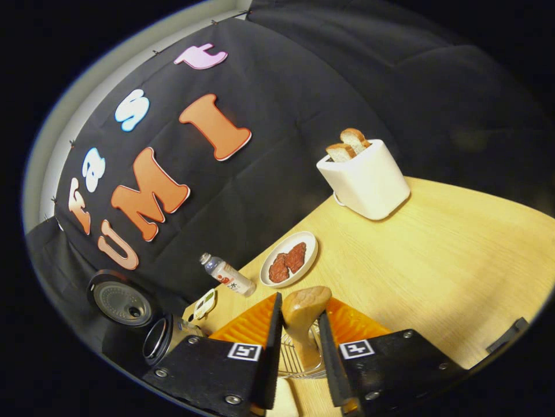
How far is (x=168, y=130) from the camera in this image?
1.864 ft

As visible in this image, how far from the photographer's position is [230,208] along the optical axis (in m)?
0.688

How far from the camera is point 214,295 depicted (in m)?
0.660

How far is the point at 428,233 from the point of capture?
228 mm

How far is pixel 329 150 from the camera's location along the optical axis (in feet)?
1.261

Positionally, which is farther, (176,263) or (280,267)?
(176,263)

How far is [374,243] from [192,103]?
2.582ft

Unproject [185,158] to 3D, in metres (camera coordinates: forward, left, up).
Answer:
(0.612, 0.349, 0.212)

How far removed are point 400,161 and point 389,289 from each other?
672 mm

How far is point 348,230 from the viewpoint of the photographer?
1.390 feet

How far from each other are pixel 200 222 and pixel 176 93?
0.620 m

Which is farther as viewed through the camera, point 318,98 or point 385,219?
point 318,98

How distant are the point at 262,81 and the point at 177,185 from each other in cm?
55.7

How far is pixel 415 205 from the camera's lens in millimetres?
304

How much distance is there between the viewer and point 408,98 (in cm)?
39.8

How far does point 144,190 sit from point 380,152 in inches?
32.28

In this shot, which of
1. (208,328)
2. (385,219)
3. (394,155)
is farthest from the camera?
(394,155)

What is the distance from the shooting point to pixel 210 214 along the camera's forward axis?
0.686m

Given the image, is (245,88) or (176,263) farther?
(176,263)

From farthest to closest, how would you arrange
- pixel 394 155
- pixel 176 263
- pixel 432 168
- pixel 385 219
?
1. pixel 176 263
2. pixel 394 155
3. pixel 432 168
4. pixel 385 219

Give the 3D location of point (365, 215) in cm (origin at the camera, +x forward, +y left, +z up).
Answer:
(38.7, -20.1, -1.7)

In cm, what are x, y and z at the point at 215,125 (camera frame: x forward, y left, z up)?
(59.0, 23.5, 34.1)

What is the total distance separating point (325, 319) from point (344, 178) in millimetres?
306
